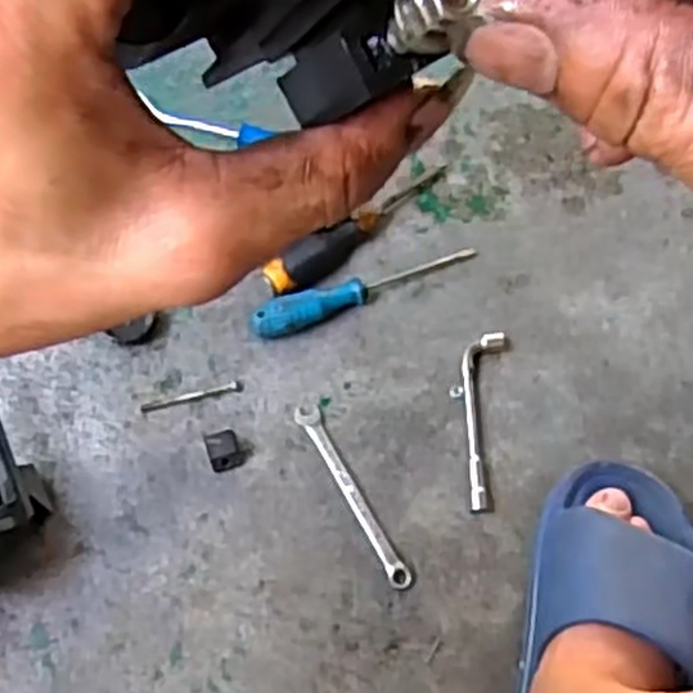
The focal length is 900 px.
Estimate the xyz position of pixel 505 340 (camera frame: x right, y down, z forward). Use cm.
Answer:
(12.7, -0.5, 71.9)

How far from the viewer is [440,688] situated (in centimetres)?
62.7

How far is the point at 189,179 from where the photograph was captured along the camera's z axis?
0.172m

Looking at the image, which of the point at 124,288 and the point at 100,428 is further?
the point at 100,428

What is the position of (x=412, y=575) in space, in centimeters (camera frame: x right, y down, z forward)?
(4.8, 16.6, 65.5)

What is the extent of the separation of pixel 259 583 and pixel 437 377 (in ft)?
0.692

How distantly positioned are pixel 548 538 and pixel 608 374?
153 millimetres

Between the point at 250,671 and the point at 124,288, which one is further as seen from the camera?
the point at 250,671

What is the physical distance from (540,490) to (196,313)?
30.4cm

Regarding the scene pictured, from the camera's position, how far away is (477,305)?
2.442 feet

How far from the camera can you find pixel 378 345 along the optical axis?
72.4 centimetres

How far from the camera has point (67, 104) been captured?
0.151 metres

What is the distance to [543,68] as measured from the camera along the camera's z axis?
14.7cm

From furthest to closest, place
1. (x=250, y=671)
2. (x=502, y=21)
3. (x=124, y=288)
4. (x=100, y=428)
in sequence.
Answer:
(x=100, y=428) → (x=250, y=671) → (x=124, y=288) → (x=502, y=21)

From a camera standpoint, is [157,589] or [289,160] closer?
[289,160]

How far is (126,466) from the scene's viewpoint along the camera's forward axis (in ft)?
2.235

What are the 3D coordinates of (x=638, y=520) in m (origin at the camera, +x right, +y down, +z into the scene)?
(0.212, 0.126, 0.656)

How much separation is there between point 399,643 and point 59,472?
0.280 m

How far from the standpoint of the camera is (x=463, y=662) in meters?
0.634

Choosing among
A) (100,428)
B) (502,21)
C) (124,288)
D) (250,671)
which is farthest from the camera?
(100,428)

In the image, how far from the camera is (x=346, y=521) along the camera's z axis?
668 millimetres

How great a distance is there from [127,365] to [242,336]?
0.304 ft

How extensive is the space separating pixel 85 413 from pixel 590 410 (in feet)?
1.294
